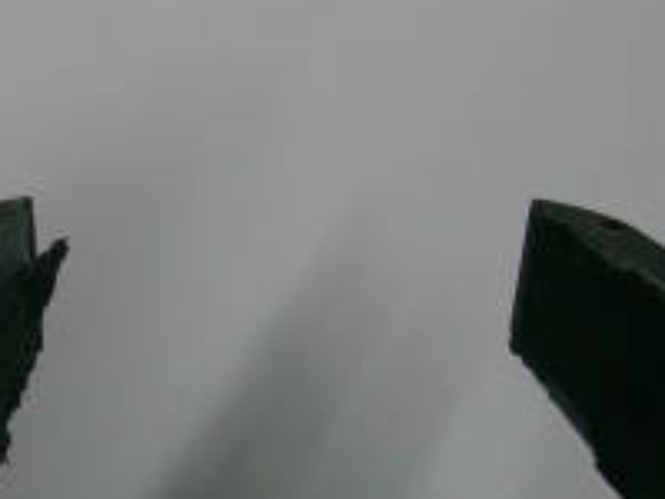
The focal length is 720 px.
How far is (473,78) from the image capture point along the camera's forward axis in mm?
224

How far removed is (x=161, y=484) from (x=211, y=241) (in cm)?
5.9

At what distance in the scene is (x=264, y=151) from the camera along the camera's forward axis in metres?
0.20

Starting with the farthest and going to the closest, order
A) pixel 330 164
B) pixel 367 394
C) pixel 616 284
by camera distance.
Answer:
pixel 330 164
pixel 367 394
pixel 616 284

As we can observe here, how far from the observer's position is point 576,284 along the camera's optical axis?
0.09 meters

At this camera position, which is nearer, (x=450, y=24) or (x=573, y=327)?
(x=573, y=327)

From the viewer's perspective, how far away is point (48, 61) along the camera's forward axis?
195 mm

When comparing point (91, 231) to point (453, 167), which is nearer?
point (91, 231)

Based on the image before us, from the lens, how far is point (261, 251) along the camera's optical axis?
0.598 feet

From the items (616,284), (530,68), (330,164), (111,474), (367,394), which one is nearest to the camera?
(616,284)

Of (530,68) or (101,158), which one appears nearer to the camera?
(101,158)

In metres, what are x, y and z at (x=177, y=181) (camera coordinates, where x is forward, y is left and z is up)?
(0.186, 0.041, 0.018)

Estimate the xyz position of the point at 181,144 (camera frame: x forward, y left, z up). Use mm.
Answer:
(192, 41, 28)

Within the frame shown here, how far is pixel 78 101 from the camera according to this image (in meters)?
0.19

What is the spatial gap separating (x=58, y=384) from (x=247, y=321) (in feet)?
0.15

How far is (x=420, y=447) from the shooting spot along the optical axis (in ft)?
0.56

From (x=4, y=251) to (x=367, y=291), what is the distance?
0.11 meters

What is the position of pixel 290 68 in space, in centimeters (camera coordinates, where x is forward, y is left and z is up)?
(21.2, 1.3, 5.4)

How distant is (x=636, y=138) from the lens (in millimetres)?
225

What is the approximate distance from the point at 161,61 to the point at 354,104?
5.7 centimetres

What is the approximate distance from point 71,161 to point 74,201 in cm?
1.2

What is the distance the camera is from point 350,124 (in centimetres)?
20.6

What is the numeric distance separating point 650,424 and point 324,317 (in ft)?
0.33
